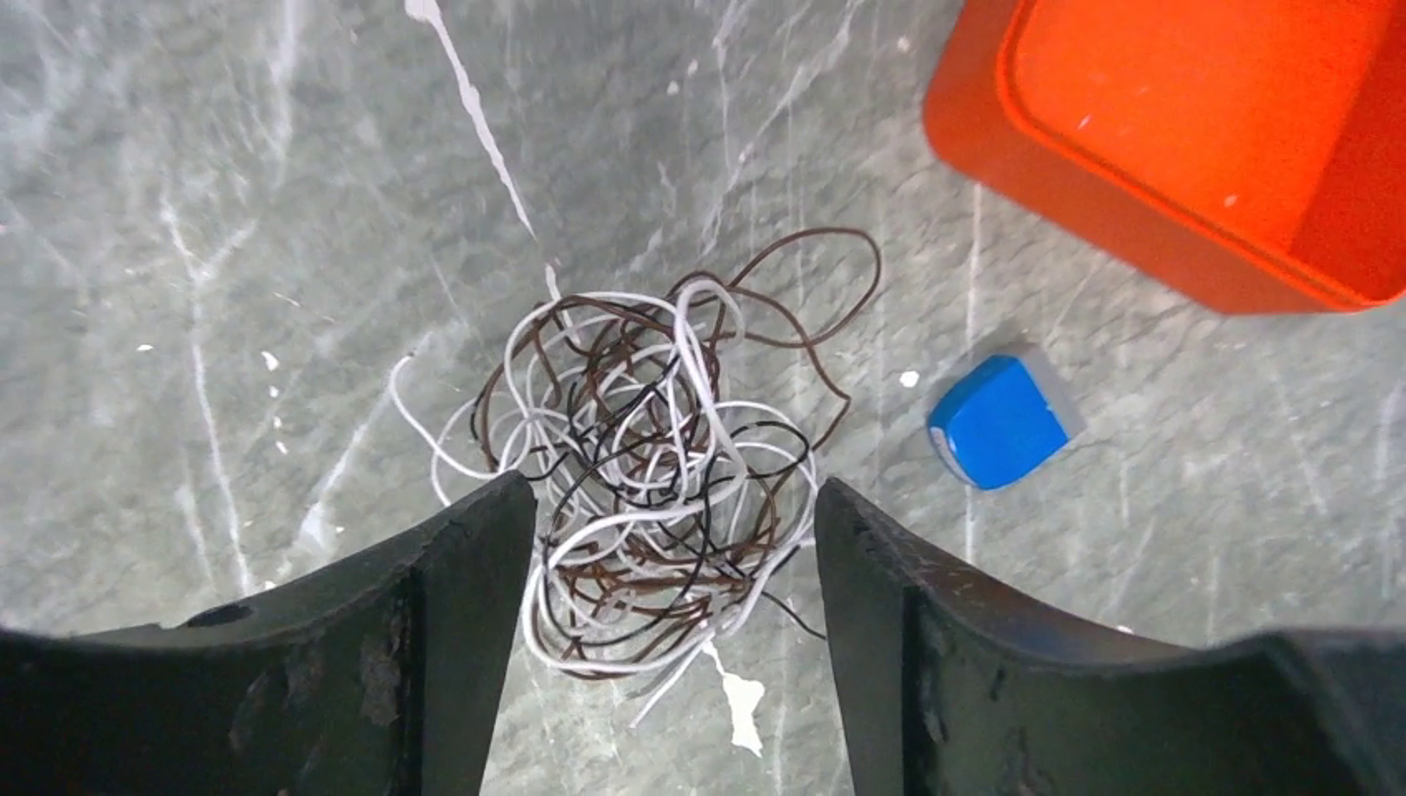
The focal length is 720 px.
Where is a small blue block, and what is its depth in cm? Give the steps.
Position in the image: (1003, 422)
Edge pixels: (945, 462), (1058, 378)
Size in pixels = √((1058 - 945)² + (462 - 378)²) = 141 px
Real size ≈ 5.5 cm
Depth = focal length × real size / size in pixels = 720 × 5.5 / 141 = 28.1 cm
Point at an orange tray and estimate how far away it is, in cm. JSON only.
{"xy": [1187, 125], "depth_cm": 30.1}
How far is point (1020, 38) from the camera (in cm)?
22.9
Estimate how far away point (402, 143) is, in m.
0.249
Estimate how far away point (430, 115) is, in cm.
25.0
